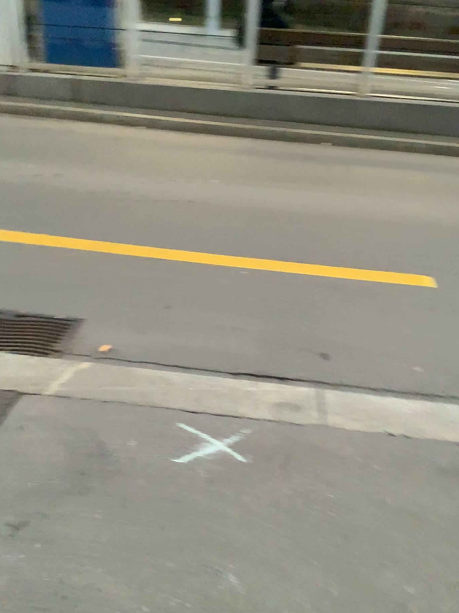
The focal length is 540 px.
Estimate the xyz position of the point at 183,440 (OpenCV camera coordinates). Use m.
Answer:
(-0.17, 0.48, 1.93)

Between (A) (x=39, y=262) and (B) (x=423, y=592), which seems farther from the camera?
(A) (x=39, y=262)

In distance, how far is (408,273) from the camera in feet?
11.3

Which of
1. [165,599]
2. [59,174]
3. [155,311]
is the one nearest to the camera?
[165,599]

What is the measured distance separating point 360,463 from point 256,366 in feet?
2.46

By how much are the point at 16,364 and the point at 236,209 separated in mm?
2419

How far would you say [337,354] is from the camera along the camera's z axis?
2649 millimetres

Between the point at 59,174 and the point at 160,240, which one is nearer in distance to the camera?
the point at 160,240

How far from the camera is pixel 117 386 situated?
2.17 meters

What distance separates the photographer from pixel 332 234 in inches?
156

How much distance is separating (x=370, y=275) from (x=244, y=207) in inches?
52.5

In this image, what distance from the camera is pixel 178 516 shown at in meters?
1.63

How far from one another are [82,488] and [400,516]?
101 cm

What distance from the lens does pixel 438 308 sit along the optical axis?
3.10 m

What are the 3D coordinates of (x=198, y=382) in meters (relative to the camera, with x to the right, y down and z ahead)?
(-0.13, 0.32, 2.26)

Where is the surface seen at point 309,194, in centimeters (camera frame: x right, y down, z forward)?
(70, -98, 468)

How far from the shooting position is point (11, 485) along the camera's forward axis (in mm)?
1678

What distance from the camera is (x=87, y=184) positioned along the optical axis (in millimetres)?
4507

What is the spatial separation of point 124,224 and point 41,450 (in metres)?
2.28

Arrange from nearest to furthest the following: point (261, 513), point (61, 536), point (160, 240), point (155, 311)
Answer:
point (61, 536) < point (261, 513) < point (155, 311) < point (160, 240)

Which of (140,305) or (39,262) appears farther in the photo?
(39,262)

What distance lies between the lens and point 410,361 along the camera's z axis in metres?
2.64

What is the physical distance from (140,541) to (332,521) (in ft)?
1.92
